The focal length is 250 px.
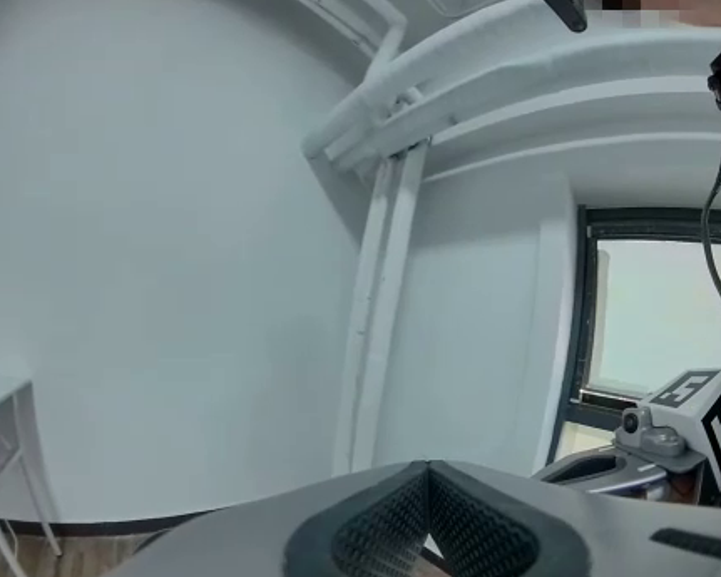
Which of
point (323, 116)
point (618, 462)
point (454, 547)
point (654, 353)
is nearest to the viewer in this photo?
point (454, 547)

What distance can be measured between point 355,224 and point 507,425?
53.07 inches

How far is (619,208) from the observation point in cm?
74.9

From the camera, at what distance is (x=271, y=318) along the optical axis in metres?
1.26

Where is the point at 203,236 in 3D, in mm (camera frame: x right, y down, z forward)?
(-691, -242, 1099)

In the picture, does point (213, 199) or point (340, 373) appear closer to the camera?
point (213, 199)

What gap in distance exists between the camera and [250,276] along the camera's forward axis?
121.5cm

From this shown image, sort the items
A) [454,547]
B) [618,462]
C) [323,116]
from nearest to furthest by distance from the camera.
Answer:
[454,547] < [618,462] < [323,116]

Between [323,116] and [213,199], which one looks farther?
[323,116]

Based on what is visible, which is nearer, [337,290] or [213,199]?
[213,199]

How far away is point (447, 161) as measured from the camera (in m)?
1.26

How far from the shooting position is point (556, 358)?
0.67 meters

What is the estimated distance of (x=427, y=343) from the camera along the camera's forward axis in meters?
1.10

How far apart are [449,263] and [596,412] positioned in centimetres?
92.4

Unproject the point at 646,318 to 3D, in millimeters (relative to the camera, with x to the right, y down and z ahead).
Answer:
(1303, 67, 704)

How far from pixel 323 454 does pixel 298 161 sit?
1.68m

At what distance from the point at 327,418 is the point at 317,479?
421mm

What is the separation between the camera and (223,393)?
3.614ft

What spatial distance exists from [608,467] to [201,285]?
1340 millimetres

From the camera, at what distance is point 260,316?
1232mm

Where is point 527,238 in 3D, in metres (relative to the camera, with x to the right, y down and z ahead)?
(0.619, -0.219, 0.836)

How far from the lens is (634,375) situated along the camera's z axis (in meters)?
0.70

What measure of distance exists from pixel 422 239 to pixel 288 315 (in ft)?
2.54
